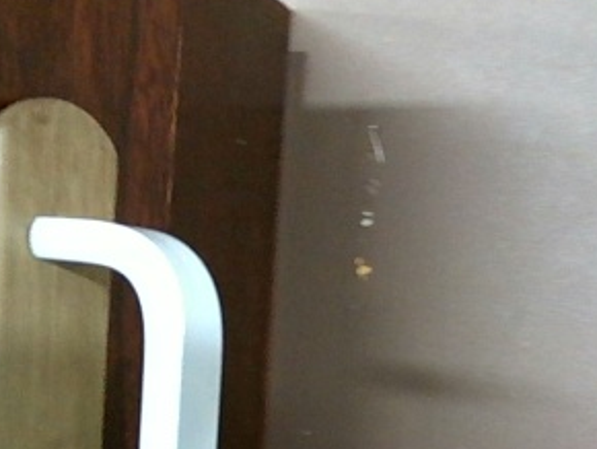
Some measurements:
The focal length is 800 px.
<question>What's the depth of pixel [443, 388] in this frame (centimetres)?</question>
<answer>Approximately 26.6cm.</answer>
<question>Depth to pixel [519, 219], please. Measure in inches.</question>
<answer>Close to 10.2in.</answer>
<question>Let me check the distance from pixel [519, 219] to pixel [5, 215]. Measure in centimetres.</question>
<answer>Roughly 15.9cm.</answer>
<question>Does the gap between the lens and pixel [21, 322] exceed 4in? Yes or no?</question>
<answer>yes</answer>
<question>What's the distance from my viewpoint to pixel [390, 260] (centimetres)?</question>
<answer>Roughly 28.0cm from the viewpoint.</answer>
